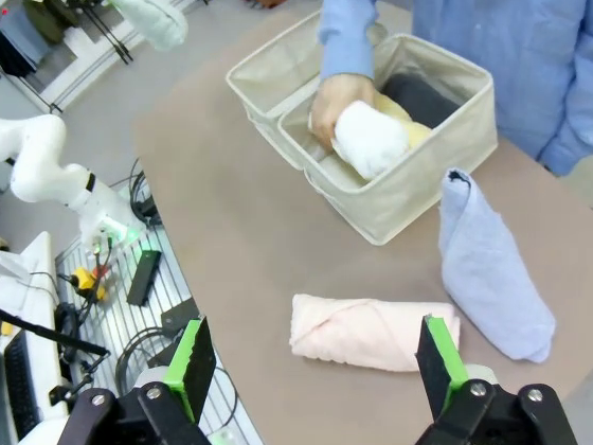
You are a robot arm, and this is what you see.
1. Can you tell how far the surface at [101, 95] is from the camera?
3.45 meters.
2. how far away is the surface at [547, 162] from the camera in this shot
0.57 meters.
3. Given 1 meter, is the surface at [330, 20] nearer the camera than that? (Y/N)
Y.
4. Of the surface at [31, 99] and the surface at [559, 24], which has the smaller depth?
The surface at [559, 24].
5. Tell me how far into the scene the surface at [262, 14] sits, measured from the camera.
2.93 meters.
